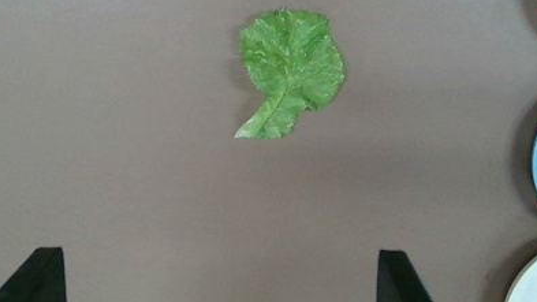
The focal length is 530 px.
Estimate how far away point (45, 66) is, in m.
0.607
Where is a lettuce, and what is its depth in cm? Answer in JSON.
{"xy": [294, 63], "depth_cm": 60.4}
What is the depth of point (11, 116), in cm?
61.2
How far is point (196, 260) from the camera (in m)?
0.647
